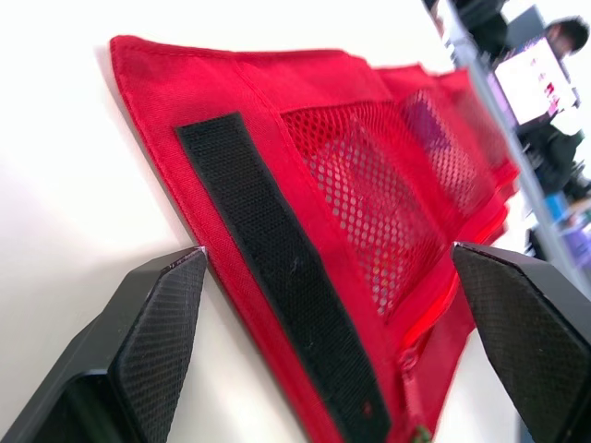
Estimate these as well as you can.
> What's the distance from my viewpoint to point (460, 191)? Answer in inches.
That's 8.3 in.
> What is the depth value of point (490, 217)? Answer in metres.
I'd estimate 0.222 m.
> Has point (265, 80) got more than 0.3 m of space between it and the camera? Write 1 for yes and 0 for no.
0
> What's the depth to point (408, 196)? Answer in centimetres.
Looks like 16.4 cm.
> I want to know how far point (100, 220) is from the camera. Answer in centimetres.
Estimated at 8.9 cm.
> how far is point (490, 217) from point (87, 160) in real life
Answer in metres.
Just about 0.217 m.
